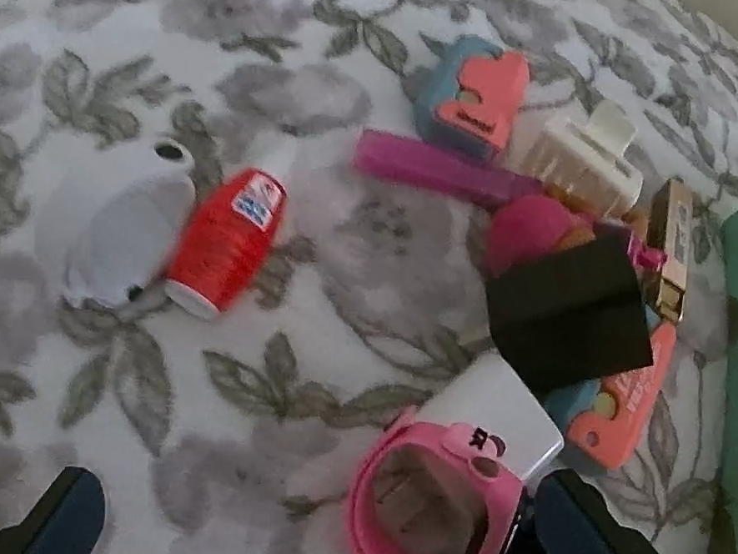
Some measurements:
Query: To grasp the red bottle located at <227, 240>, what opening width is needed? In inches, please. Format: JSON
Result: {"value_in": 1.1}
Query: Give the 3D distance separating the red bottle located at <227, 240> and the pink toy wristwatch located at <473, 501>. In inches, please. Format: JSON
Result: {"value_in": 4.4}
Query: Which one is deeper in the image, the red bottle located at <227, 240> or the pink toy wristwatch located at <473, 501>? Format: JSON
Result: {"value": "red bottle"}
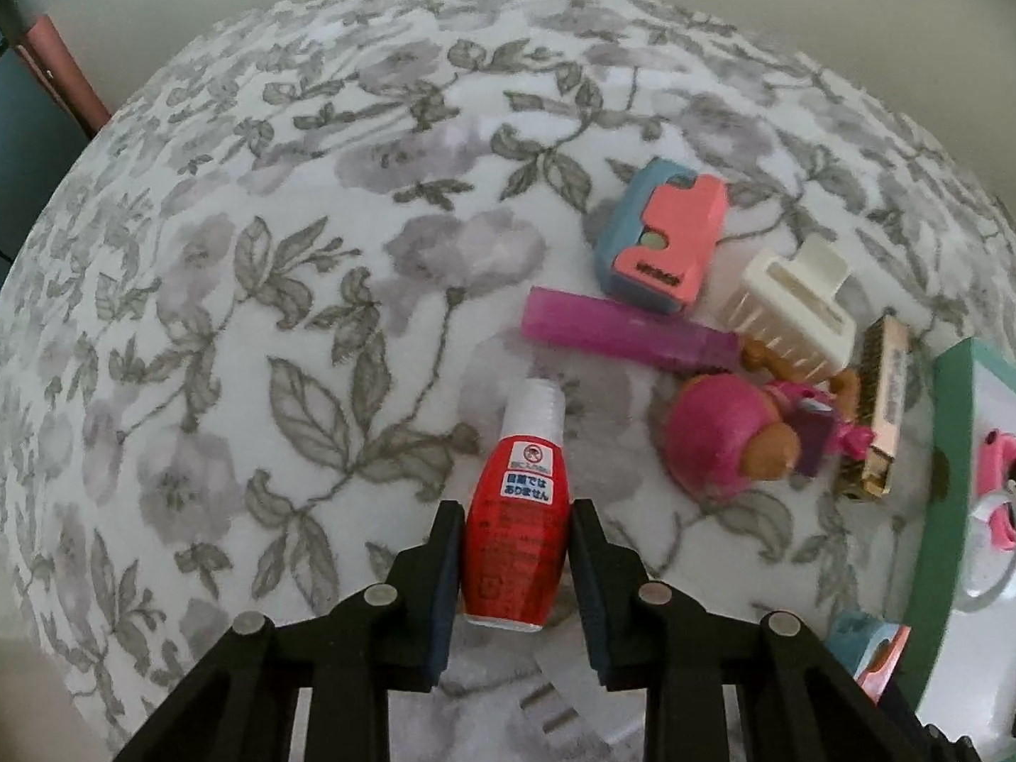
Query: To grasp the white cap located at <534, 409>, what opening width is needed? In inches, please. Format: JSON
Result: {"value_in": 0.7}
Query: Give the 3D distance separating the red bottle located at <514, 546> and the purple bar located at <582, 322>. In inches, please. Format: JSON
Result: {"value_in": 3.3}
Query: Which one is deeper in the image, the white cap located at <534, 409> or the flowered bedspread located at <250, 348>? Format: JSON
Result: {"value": "flowered bedspread"}
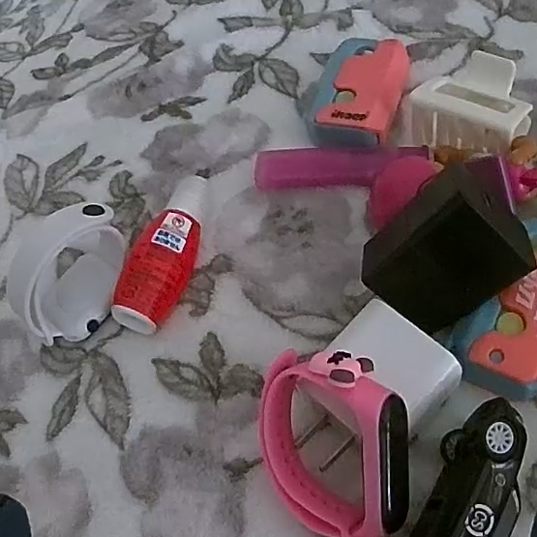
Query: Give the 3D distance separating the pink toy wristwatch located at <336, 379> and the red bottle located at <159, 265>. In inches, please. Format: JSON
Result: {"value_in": 4.1}
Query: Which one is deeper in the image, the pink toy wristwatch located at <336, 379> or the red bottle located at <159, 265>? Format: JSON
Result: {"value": "red bottle"}
